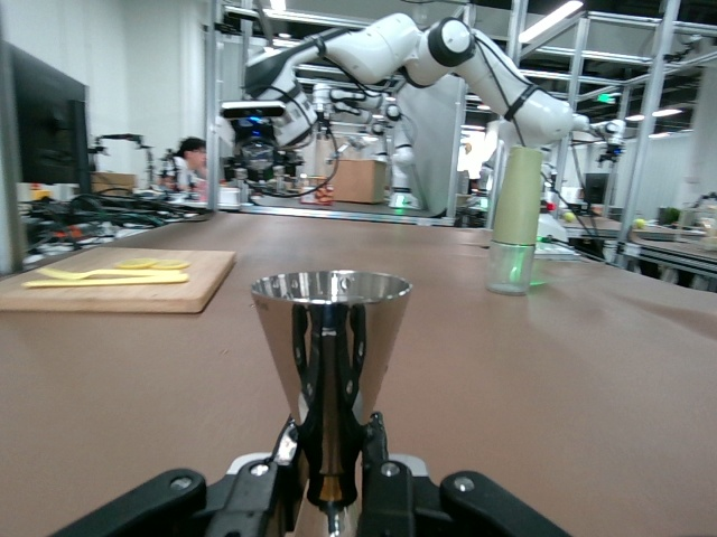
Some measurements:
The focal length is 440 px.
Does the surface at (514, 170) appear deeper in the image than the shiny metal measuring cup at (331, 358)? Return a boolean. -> true
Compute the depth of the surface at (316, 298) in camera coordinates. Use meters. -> roughly 0.138 m
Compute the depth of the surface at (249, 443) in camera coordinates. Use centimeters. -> roughly 26.3 cm
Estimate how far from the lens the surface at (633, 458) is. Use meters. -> roughly 0.275 m
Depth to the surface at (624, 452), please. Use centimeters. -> roughly 28.0 cm
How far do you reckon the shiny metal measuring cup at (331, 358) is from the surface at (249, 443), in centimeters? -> roughly 18.7 cm
